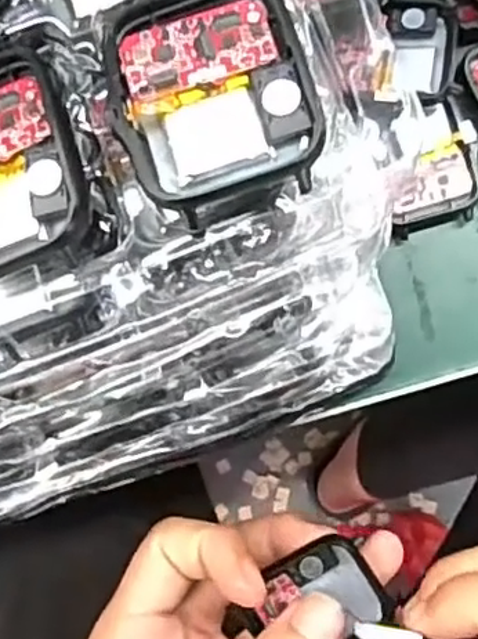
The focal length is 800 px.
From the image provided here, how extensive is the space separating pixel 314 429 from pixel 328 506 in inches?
4.60

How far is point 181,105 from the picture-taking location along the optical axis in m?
0.156

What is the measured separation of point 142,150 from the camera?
0.523 feet

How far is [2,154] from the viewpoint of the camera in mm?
162

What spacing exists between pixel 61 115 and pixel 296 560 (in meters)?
0.164

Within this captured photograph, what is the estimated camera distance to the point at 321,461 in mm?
972

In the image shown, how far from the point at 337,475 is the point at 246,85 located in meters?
0.769

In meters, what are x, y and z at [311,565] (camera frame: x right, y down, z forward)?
(0.023, 0.077, 0.259)

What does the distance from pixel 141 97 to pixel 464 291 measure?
15.6 centimetres

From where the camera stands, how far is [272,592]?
0.861ft

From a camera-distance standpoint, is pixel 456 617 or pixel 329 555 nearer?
pixel 456 617

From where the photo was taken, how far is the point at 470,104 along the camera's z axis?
269mm

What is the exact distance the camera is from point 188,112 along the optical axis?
156 millimetres

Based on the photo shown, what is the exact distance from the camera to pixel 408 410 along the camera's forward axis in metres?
0.782

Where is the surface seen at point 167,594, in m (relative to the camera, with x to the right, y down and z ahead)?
(-0.023, 0.087, 0.261)

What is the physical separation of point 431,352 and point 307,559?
0.080 m

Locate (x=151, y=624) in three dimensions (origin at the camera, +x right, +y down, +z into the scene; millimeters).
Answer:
(-27, 95, 257)

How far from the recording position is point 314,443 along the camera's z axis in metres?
0.983

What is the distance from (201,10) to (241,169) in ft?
0.113
